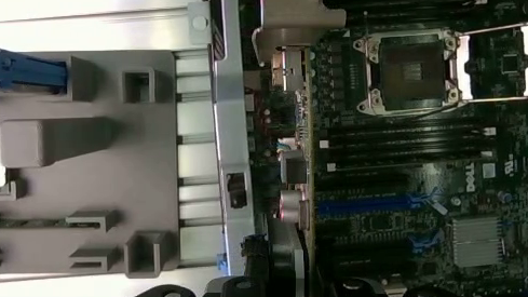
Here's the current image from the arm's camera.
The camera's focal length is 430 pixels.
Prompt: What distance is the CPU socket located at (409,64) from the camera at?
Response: about 15.0 inches

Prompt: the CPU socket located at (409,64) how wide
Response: about 3.1 inches

